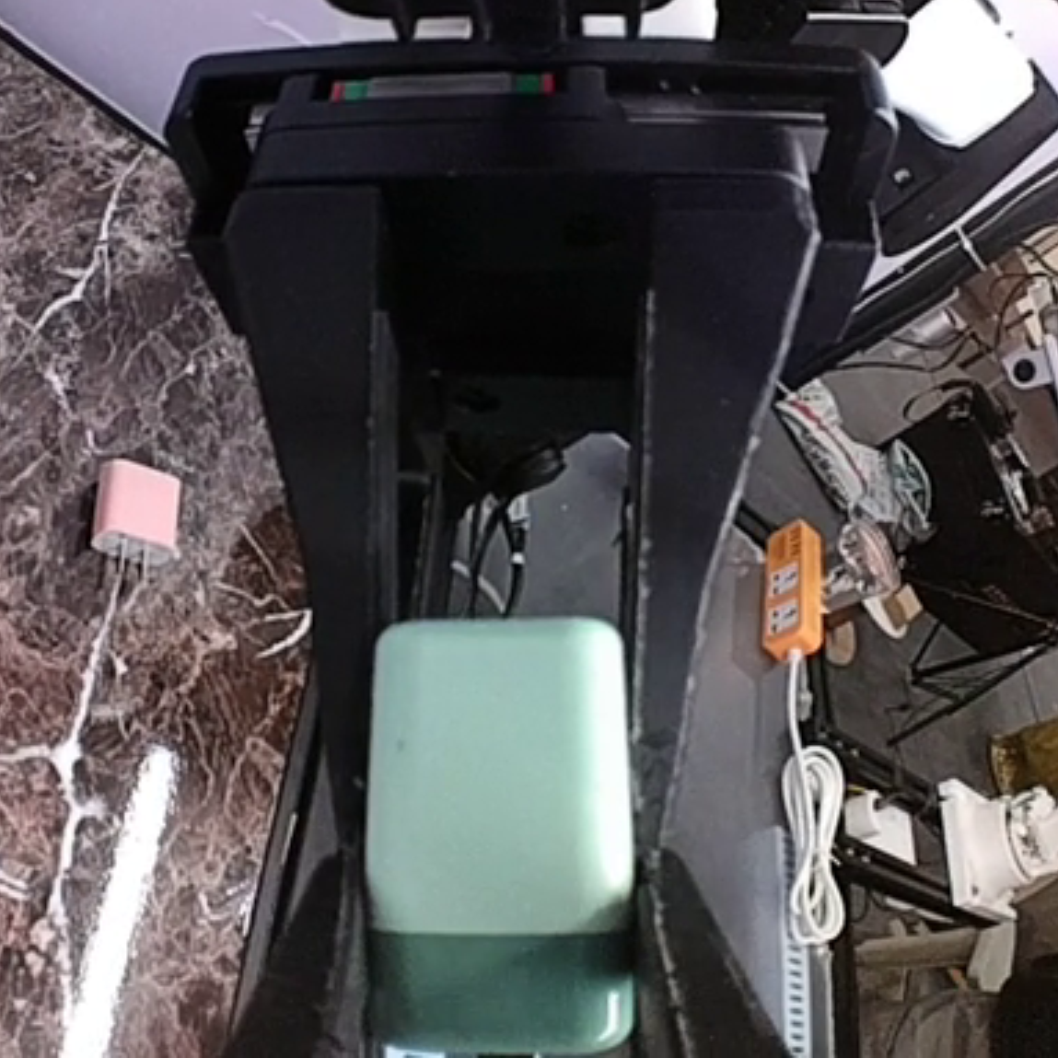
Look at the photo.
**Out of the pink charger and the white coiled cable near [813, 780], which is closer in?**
The pink charger

